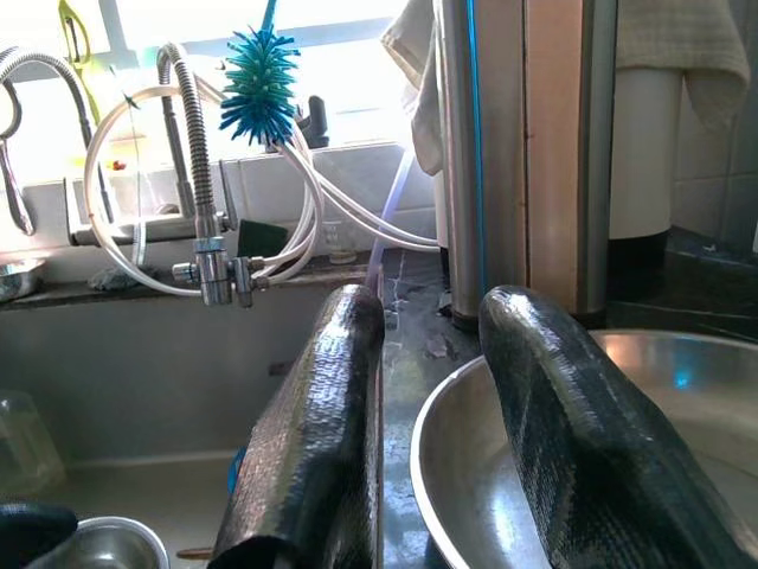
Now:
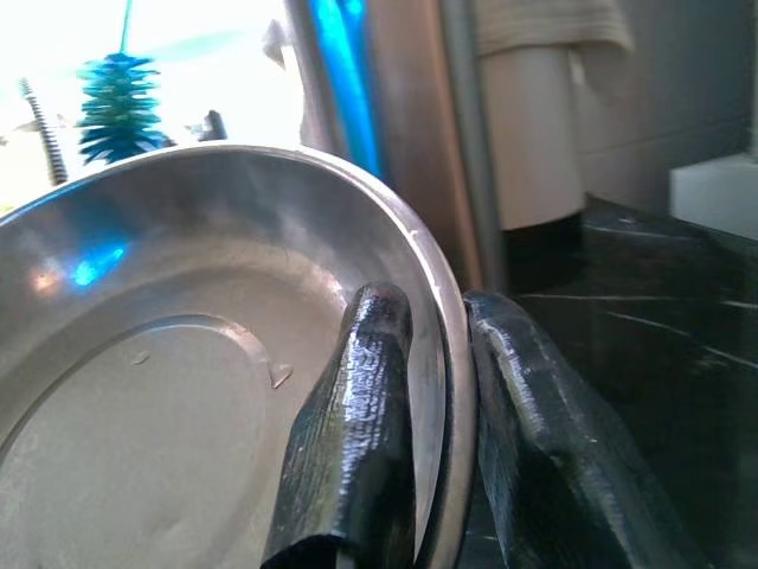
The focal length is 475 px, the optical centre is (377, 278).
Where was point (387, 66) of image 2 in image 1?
[531, 69]
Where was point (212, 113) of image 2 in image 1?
[314, 98]
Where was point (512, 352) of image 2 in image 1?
on the gripper
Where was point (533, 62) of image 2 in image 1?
[647, 83]
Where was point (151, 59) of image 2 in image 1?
[292, 40]
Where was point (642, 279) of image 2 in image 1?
[732, 301]
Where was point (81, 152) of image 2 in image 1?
[222, 115]
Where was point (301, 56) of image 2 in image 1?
[450, 49]
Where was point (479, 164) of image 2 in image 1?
[598, 169]
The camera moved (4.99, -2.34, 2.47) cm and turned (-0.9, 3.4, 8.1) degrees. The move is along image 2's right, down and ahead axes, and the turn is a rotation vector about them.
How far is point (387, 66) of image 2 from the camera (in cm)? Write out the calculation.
Match in image 1: (531, 69)
Lens distortion: small
Corrected for the turn = (531, 69) rotated by (0.9, -3.4, -8.1) degrees = (470, 46)
Shift in x = 470 - 387 = 83 px
Pixels from centre = 470 - 377 = 93 px
Depth = (focal length * move right - pixels from centre * move ahead) / shift = (475 * 4.99 - 93 * 2.47) / 83 = (2370.25 - 229.71) / 83 = 2140.54 / 83 = 25.8 cm
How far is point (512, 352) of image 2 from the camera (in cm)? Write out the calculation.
Match in image 1: it moves with the camera, so can't triangulate
Estimated depth ≈ 7.2 cm
